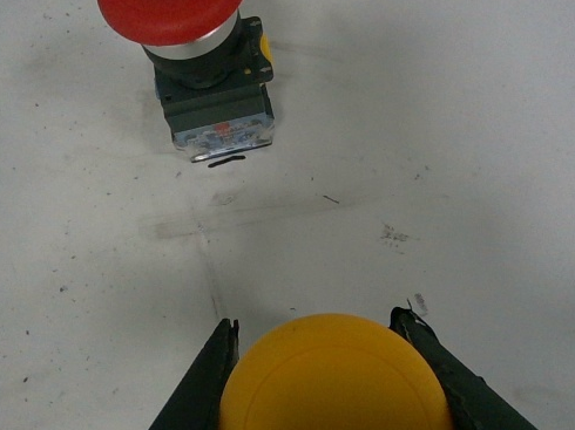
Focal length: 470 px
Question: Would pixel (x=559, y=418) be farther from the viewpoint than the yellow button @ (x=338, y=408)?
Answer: yes

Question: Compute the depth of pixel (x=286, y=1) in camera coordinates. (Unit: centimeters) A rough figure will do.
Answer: Looks like 20 cm.

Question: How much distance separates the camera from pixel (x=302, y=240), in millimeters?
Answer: That's 169 mm.

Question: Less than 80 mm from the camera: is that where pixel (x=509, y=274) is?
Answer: no

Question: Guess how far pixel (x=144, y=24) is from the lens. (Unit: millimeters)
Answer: Depth: 114 mm.

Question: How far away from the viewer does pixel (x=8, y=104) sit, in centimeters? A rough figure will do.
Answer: Close to 19 cm.

